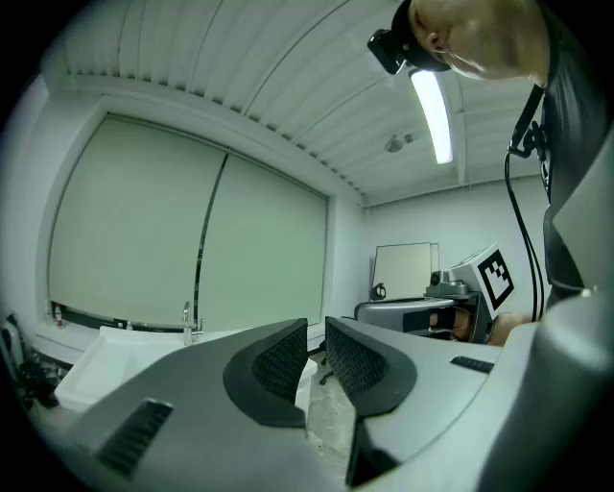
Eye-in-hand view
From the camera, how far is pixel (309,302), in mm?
Pixel (309,302) sits about 2185 mm away.
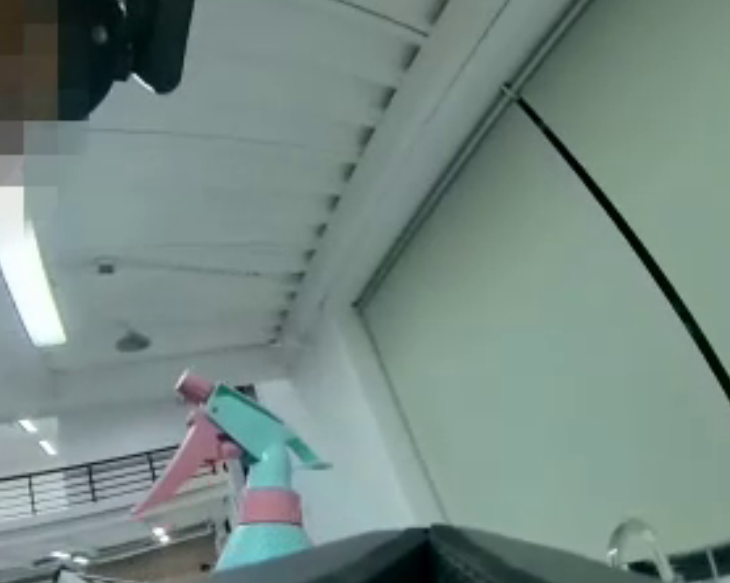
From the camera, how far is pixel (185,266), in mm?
Pixel (185,266) sits about 2451 mm away.
